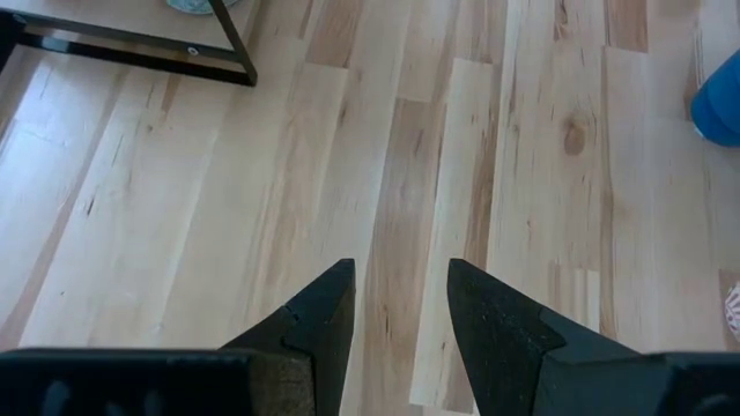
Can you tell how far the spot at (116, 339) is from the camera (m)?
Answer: 0.253 m
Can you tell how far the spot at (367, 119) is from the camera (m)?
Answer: 0.306 m
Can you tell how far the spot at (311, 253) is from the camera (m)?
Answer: 0.275 m
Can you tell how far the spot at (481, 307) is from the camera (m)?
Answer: 0.082 m
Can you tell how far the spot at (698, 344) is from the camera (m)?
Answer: 0.272 m
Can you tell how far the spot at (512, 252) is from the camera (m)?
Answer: 0.283 m
